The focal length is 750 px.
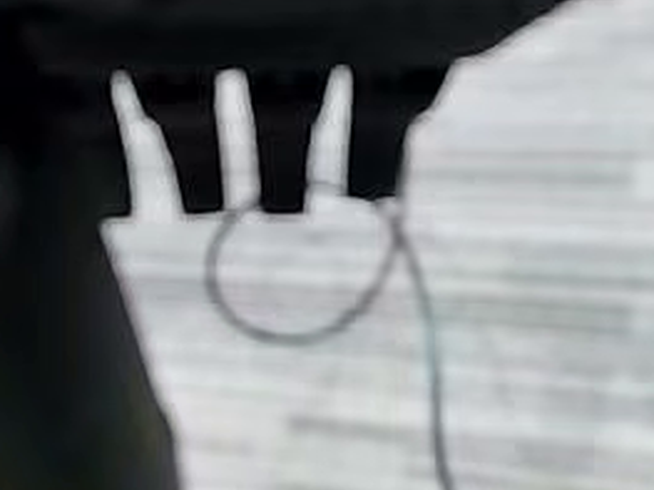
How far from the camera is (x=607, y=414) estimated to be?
0.58 m

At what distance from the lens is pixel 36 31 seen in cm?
6.0

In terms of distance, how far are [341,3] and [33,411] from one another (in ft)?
0.15

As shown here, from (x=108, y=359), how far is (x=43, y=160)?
21 millimetres

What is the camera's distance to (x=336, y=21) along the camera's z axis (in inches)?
2.43

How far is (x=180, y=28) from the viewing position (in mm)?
61

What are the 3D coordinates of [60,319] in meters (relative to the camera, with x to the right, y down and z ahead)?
(-0.025, 0.007, 0.069)

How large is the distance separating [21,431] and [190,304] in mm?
604

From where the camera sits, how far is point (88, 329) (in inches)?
2.85

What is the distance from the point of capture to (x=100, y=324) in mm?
74

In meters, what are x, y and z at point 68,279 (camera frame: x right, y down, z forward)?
(-0.024, 0.003, 0.070)

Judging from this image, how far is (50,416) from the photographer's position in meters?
0.07

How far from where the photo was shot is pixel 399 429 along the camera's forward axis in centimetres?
59.9

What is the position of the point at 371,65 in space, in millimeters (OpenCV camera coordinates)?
(4, -17, 72)

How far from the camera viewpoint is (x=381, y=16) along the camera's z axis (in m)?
0.06
